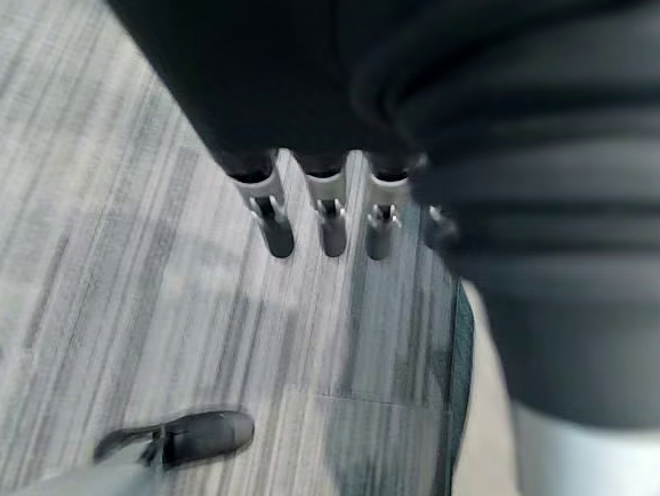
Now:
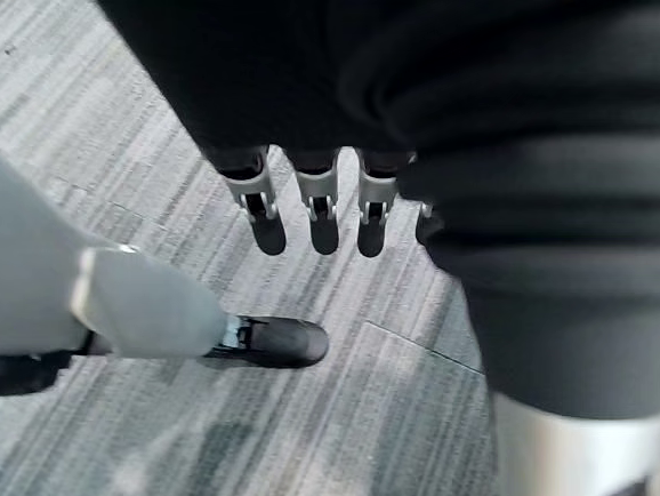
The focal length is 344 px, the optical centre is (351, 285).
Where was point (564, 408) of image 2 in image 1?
on the gripper
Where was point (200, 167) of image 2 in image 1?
[57, 273]
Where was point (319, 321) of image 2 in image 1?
[239, 405]
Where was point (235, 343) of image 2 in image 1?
[160, 468]
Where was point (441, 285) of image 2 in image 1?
[345, 335]
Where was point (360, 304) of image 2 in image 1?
[276, 375]
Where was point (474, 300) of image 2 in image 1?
on the gripper
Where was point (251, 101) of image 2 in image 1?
on the gripper
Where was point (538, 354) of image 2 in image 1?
on the gripper
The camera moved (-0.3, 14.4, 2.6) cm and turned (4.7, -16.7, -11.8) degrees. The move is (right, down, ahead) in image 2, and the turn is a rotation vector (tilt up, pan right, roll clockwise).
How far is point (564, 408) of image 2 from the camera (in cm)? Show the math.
In image 1: it moves with the camera, so can't triangulate
Depth by eye ~ 6.4 cm
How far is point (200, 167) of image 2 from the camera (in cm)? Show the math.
In image 1: (57, 273)
Lens distortion: small
Corrected for the turn = (57, 273) rotated by (-4.7, 16.7, 11.8) degrees = (204, 260)
Disparity in y = 260 - 167 = 93 px
Pixels from centre = 260 - 285 = -25 px
Depth = (focal length * move down - pixels from centre * move ahead) / disparity = (344 * 14.4 - (-25) * 2.6) / 93 = (4953.6 - (-65)) / 93 = 5018.6 / 93 = 54.0 cm
